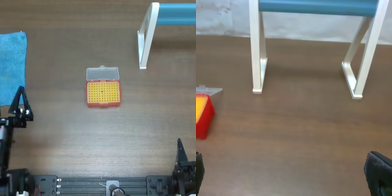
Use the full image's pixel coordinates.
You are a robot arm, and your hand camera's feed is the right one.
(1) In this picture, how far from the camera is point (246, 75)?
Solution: 550mm
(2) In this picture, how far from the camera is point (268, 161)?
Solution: 366mm
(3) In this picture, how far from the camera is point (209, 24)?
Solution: 680mm
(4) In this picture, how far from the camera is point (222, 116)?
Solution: 437mm
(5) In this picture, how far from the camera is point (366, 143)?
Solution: 416mm
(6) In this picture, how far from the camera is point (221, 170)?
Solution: 346mm
